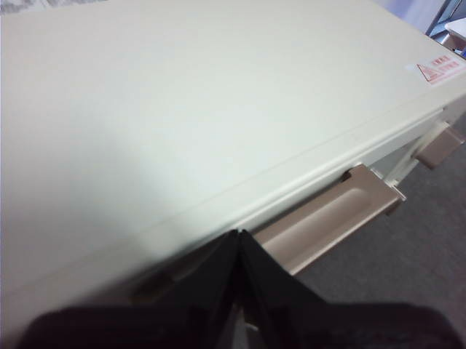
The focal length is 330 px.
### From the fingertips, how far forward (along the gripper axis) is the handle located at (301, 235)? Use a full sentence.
The axial distance from the jaws to the handle located at (301, 235) is 2.3 cm.

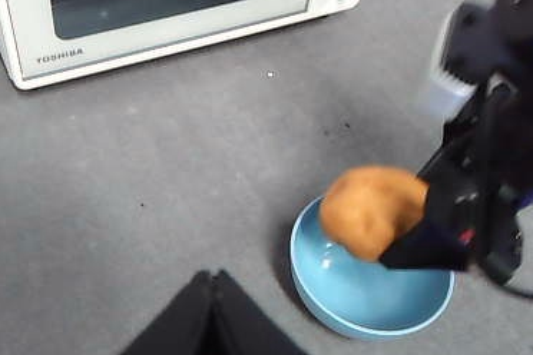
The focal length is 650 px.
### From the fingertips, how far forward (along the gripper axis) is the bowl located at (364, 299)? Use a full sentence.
The axial distance from the jaws to the bowl located at (364, 299) is 33.0 cm.

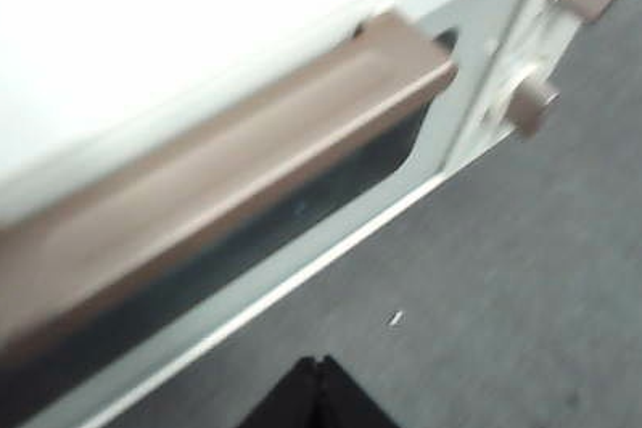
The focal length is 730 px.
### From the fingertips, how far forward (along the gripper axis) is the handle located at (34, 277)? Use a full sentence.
The axial distance from the jaws to the handle located at (34, 277) is 4.0 cm.

